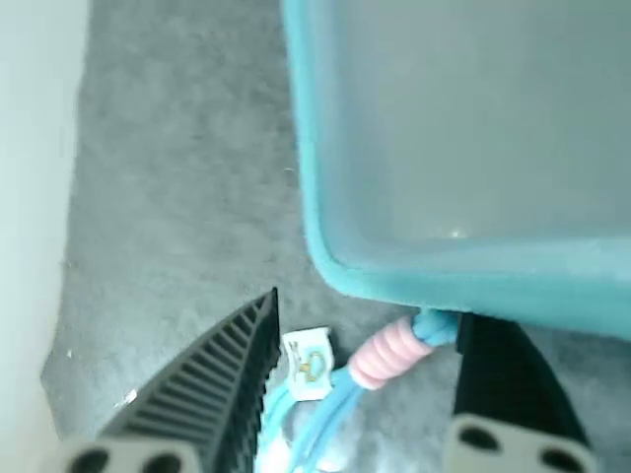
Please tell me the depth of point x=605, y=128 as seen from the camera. 4.2 in
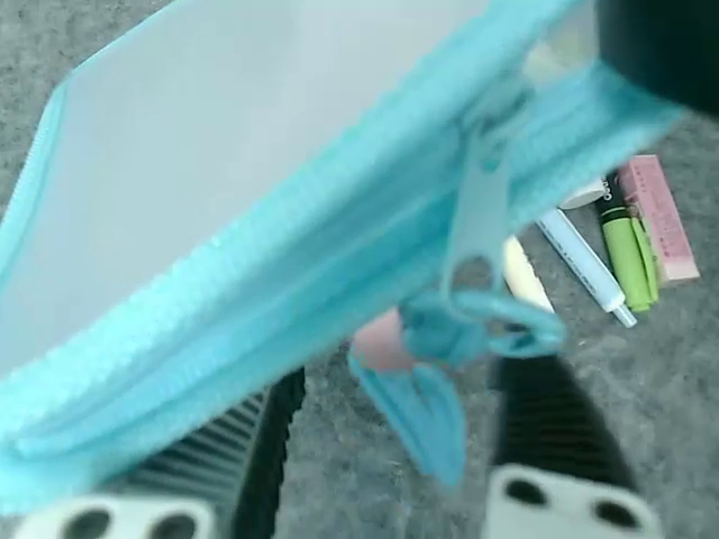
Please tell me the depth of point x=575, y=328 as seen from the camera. 8.0 in
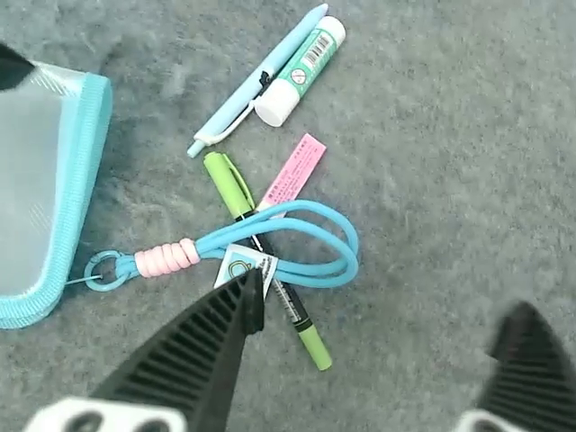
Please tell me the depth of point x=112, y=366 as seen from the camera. 8.1 in
